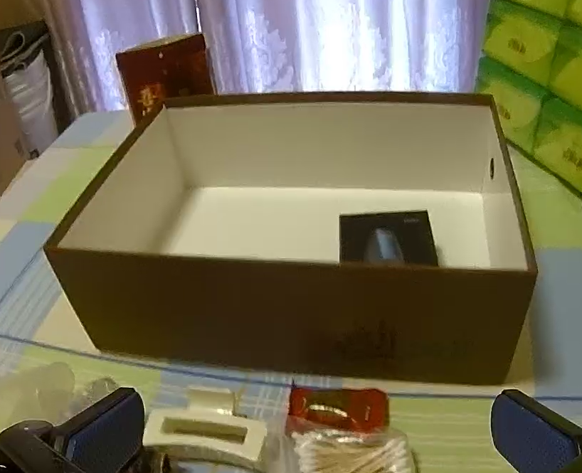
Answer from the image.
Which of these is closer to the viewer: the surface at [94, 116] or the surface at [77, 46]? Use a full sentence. Measured from the camera, the closer of the surface at [94, 116] and the surface at [77, 46] is the surface at [94, 116].
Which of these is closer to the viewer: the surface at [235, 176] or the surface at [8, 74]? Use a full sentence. Measured from the camera, the closer of the surface at [235, 176] and the surface at [8, 74] is the surface at [235, 176].
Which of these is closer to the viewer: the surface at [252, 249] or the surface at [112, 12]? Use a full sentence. Measured from the camera, the closer of the surface at [252, 249] and the surface at [112, 12] is the surface at [252, 249].
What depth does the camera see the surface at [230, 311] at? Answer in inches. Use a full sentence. Relative to the camera, the surface at [230, 311] sits at a depth of 13.7 inches.
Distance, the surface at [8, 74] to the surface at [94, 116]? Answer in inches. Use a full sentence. The surface at [8, 74] and the surface at [94, 116] are 30.7 inches apart.
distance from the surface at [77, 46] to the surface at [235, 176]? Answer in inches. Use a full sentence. Taking depth into account, the surface at [77, 46] and the surface at [235, 176] are 49.5 inches apart.
